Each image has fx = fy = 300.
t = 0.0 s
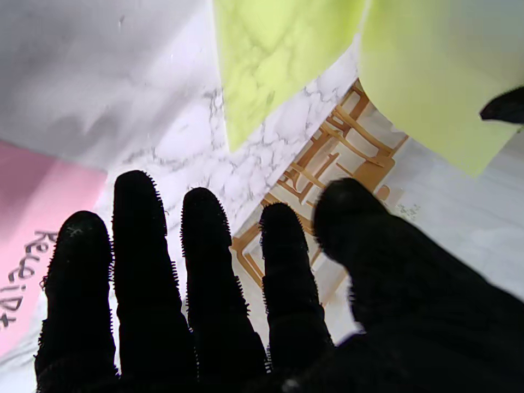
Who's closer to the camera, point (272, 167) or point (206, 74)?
Point (206, 74), by the look of it.

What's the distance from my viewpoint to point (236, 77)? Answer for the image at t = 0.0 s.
21.9 cm.

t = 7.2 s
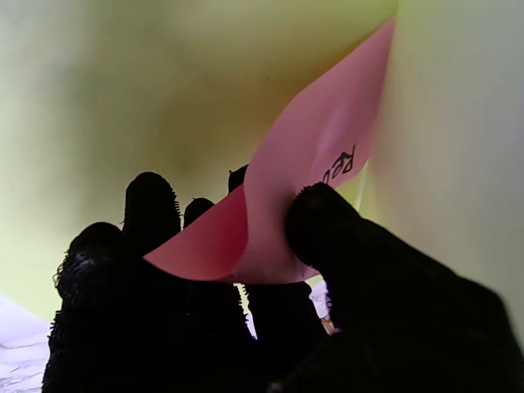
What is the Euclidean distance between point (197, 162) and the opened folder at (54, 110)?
Looks like 6.1 cm.

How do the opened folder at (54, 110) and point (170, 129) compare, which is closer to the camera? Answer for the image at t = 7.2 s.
The closer one is the opened folder at (54, 110).

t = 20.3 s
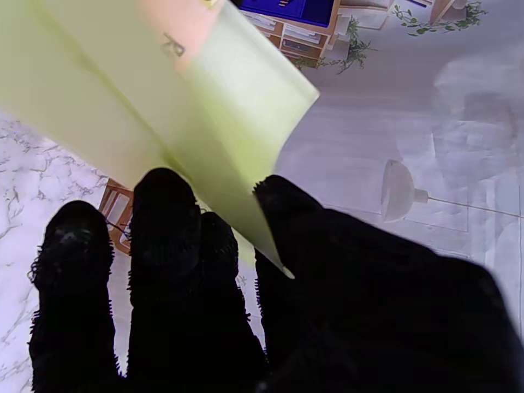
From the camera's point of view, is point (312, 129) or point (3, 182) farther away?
The more distant is point (312, 129).

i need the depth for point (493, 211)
It's about 67.5 cm away.

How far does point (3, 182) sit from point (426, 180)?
I'd say 75.0 cm.

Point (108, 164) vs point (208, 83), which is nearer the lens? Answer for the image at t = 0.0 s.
Point (108, 164) is nearer.

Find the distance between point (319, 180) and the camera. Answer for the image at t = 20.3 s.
The depth is 70.1 cm.

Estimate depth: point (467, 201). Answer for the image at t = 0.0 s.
Close to 63.3 cm.

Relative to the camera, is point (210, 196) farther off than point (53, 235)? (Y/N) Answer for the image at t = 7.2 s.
Y

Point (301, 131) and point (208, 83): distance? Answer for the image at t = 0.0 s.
That's roughly 25.5 cm.

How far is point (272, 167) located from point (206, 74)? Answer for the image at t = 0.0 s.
Roughly 24.1 cm.

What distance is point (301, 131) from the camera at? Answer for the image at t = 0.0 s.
It's 43.2 cm away.

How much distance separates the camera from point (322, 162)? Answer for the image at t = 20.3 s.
The camera is 72.2 cm from point (322, 162).

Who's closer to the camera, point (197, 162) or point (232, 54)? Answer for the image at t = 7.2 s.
Point (232, 54) is nearer.

